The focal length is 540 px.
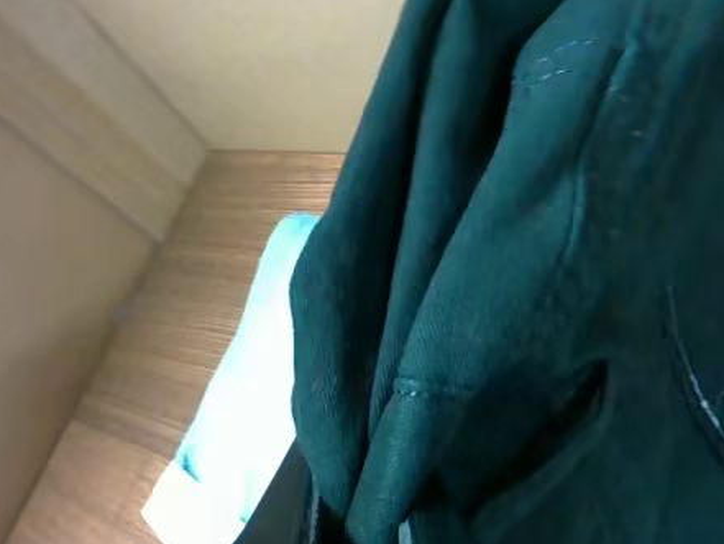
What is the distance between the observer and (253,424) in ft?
1.003

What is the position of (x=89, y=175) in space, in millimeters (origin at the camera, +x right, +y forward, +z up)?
(-231, 451, 82)

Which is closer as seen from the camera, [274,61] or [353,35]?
[353,35]

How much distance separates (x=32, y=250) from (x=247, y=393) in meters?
0.235

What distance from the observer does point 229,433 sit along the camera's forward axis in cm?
31.5

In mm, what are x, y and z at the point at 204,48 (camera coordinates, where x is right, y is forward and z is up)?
(-119, 399, 168)

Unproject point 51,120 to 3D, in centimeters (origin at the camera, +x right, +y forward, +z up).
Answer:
(-24.7, 42.1, 12.0)

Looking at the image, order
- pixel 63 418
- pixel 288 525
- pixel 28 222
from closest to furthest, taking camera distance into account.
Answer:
pixel 288 525, pixel 28 222, pixel 63 418

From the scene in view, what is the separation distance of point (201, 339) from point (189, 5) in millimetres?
248

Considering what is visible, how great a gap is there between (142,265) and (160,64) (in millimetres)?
181

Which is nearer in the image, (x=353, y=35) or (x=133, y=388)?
(x=353, y=35)

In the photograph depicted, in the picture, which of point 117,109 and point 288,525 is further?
point 117,109

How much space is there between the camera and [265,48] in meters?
0.372

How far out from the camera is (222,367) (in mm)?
356

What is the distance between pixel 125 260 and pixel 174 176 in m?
0.094

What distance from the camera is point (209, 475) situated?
1.010ft

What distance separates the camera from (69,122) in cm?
43.3

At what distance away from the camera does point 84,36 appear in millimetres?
430

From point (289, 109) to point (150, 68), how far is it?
0.132 metres

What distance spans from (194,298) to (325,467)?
40.7cm

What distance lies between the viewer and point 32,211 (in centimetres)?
41.8

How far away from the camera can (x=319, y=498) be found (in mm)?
74

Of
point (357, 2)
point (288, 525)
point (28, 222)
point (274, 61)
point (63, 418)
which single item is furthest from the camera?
point (63, 418)
